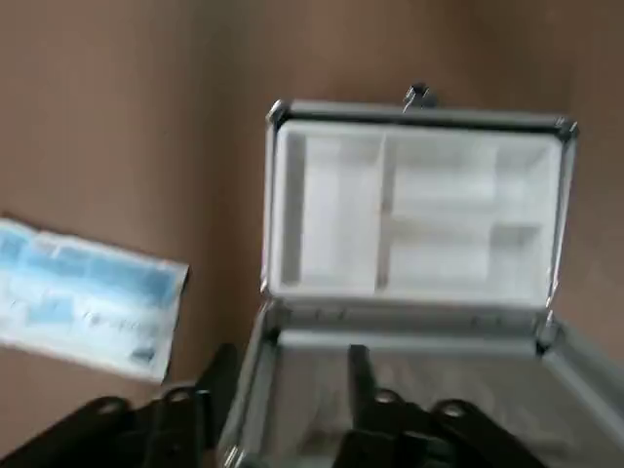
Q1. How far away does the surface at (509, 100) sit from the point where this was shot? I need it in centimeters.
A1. 41 cm

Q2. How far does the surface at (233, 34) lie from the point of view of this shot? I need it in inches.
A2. 16 in

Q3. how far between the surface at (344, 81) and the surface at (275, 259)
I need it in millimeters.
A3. 220 mm

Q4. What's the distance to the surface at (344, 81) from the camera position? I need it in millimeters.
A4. 408 mm

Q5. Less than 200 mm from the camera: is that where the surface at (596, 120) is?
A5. no

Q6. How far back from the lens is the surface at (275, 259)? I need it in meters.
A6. 0.31 m

